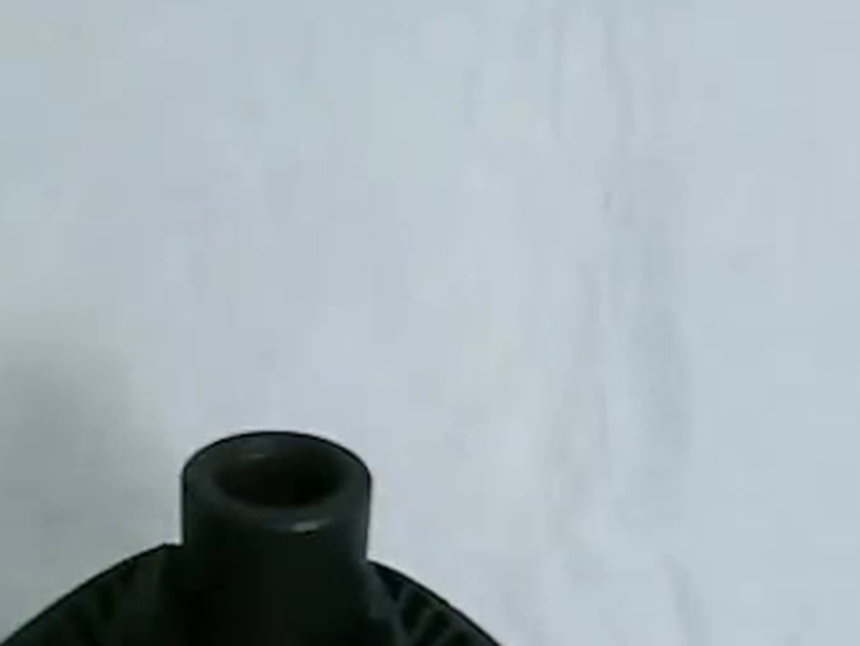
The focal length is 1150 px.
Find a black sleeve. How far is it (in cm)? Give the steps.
Position in the image: (271, 603)
Opposite edges: (182, 620), (381, 620)
Apparent span = 381 − 182 = 199 px
Physical span ≈ 2.2 cm
Distance = focal length × physical span / apparent span = 1150 × 2.2 / 199 = 12.7 cm
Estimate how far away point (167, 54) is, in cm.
18.7
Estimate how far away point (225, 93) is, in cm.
18.6
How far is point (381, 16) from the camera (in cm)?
19.1
